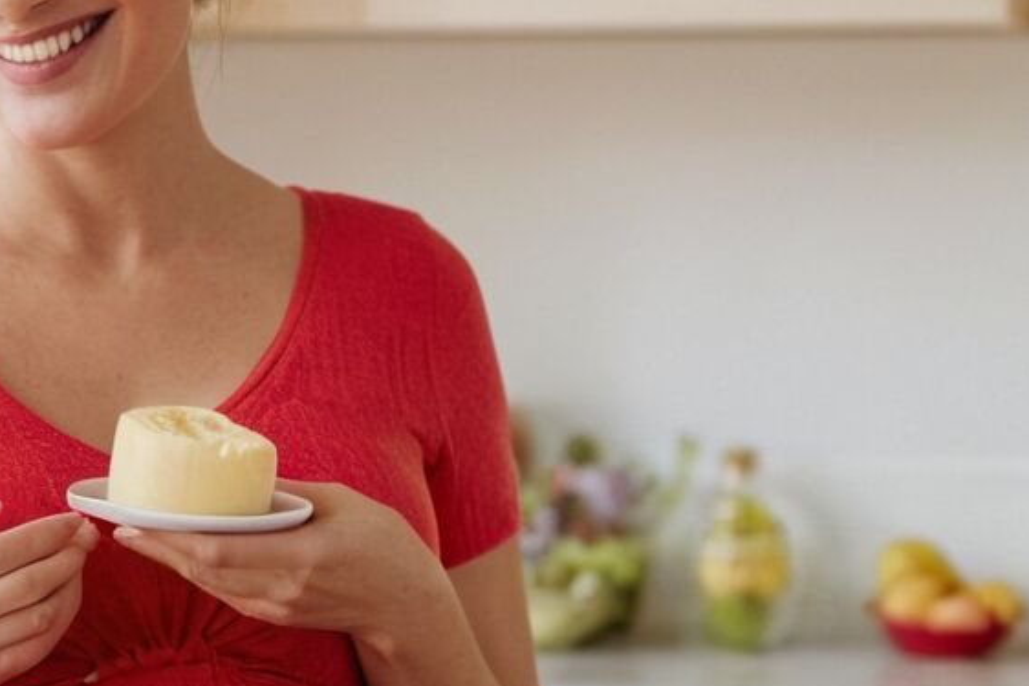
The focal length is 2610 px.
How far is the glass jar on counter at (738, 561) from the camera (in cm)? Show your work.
Edges: (745, 448), (743, 651)
True size ≈ 25.5 cm
Size in the image = sqrt((745 - 743)^2 + (651 - 448)^2) = 203 px
Distance from the camera = focal length * true size / size in the image = 2610 * 25.5 / 203 = 327.9 cm
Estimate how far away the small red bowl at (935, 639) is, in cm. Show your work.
Edges: (883, 634), (1008, 636)
True size ≈ 15.4 cm
Size in the image = sqrt((1008 - 883)^2 + (636 - 634)^2) = 125 px
Distance from the camera = focal length * true size / size in the image = 2610 * 15.4 / 125 = 321.6 cm
